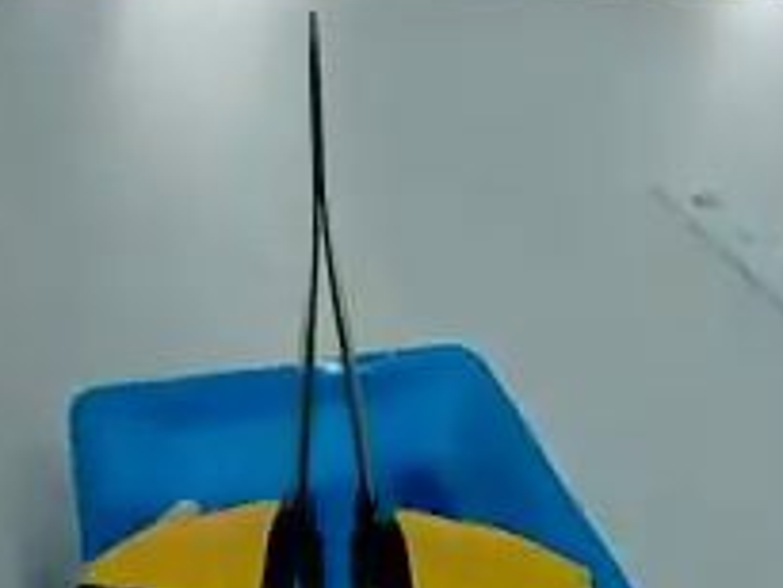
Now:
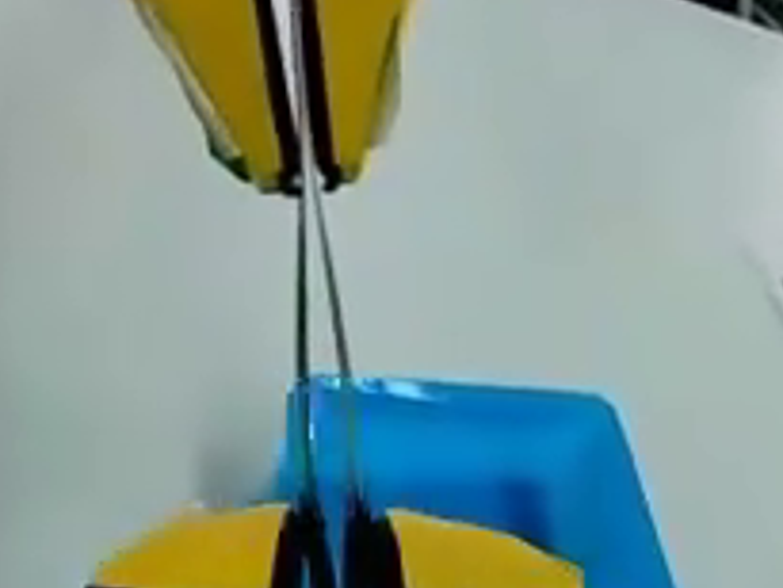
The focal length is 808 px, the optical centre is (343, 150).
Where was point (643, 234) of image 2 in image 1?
[520, 192]
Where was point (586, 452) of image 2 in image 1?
[463, 410]
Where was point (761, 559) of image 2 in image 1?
[741, 484]
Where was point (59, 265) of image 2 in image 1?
out of view
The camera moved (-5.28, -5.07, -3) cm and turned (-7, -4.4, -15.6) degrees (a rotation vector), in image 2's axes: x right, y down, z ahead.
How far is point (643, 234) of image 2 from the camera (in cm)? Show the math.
Match in image 1: (520, 192)
Lens distortion: too large to triangulate
Depth ≈ 46.9 cm
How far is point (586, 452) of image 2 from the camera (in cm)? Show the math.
Match in image 1: (463, 410)
Lens distortion: too large to triangulate
Depth ≈ 27.6 cm
